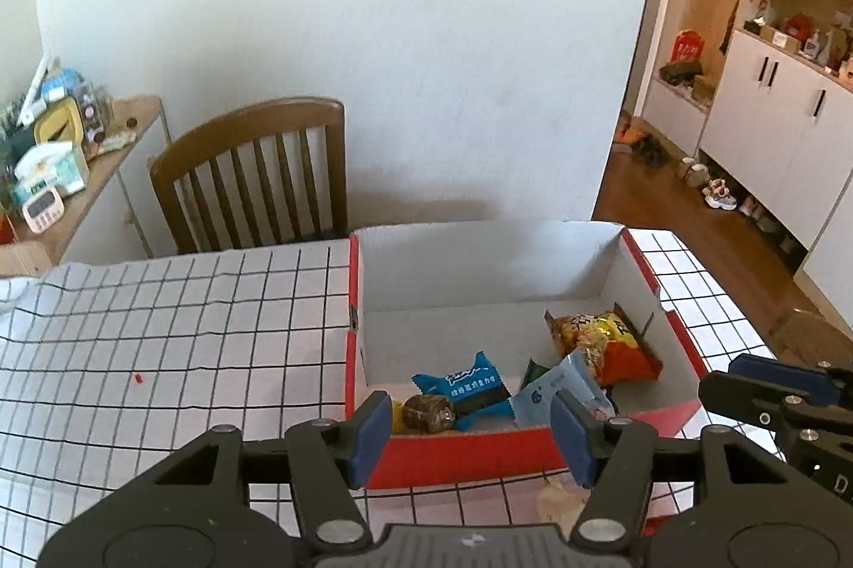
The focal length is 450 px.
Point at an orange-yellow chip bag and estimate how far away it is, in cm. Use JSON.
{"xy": [602, 340], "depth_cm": 40.6}
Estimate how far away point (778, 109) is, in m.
1.678
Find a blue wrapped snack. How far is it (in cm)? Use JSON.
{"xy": [462, 383], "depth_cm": 37.2}
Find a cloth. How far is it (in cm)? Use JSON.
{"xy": [173, 337], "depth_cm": 42.1}
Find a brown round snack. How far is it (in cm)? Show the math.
Location: (427, 412)
Opposite edges: (401, 414), (454, 414)
Apparent size = 454 - 401 = 53 px
Real size: about 4.2 cm
Depth = focal length * real size / apparent size = 450 * 4.2 / 53 = 35.7 cm
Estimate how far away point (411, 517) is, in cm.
32.6
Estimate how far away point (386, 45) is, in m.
0.946
